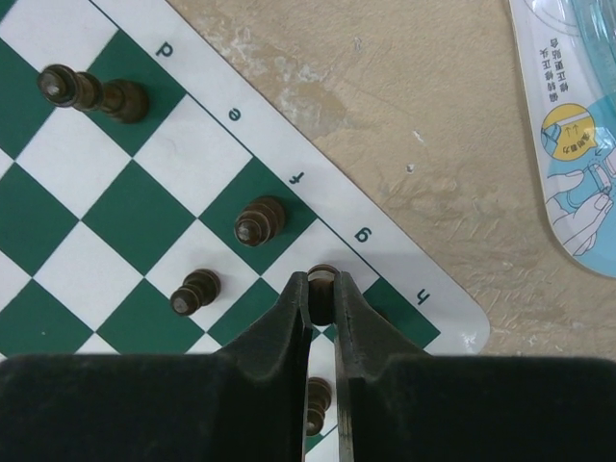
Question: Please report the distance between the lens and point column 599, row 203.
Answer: Roughly 167 millimetres.

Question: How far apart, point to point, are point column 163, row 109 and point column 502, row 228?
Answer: Roughly 151 millimetres.

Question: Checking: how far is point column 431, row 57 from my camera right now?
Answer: Roughly 166 millimetres.

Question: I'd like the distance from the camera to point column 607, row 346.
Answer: Roughly 178 millimetres.

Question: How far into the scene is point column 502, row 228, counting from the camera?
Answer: Roughly 174 millimetres.

